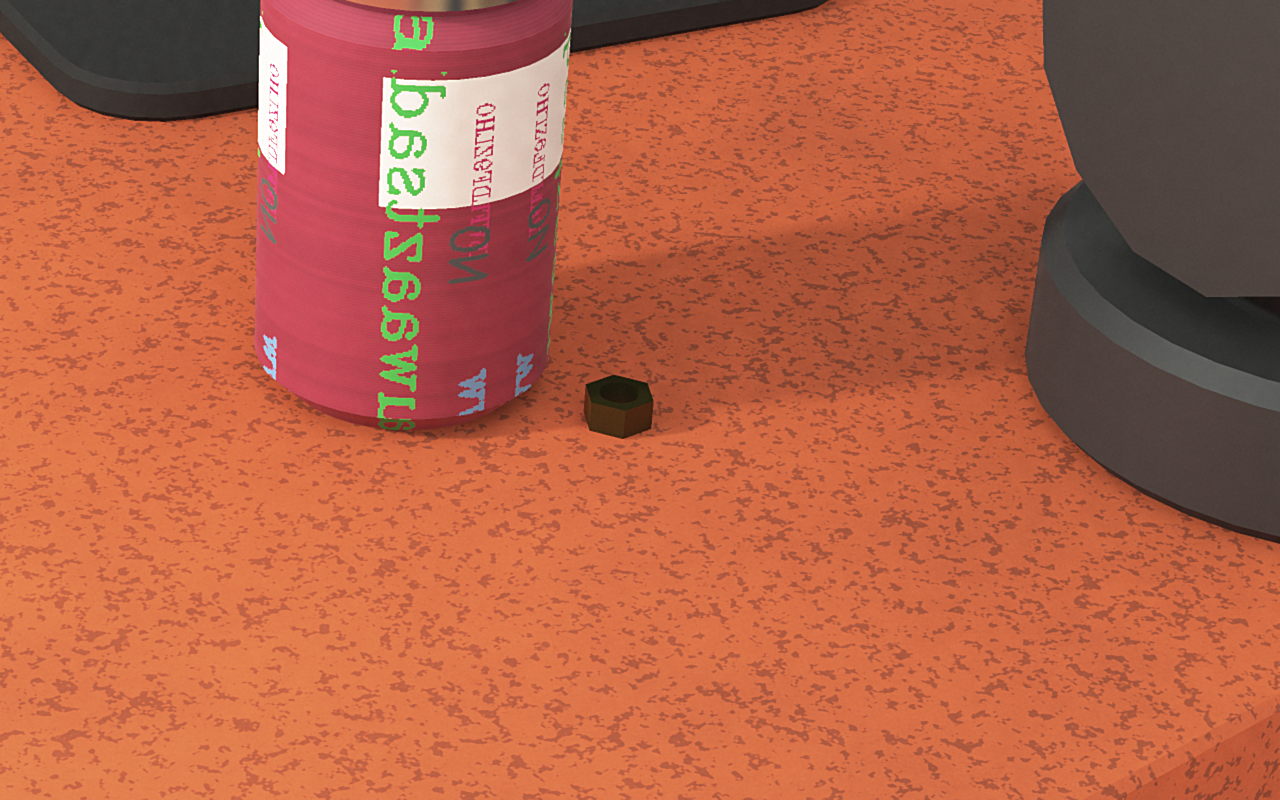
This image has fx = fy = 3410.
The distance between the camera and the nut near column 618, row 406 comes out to 27.0 inches.
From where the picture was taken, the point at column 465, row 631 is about 24.6 inches away.
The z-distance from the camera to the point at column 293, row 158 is 25.9 inches.
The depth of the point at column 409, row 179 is 25.6 inches.
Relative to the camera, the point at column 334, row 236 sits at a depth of 26.0 inches.
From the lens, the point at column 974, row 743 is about 23.8 inches away.
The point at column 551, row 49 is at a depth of 25.8 inches.
